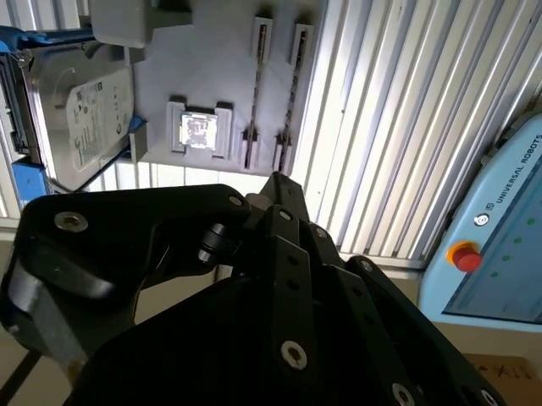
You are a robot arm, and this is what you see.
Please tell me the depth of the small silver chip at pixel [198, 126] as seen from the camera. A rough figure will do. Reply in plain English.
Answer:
From where the picture was taken, the small silver chip at pixel [198, 126] is about 34 cm away.
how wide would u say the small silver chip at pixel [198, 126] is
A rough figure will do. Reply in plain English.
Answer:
The small silver chip at pixel [198, 126] is approximately 4 cm in width.
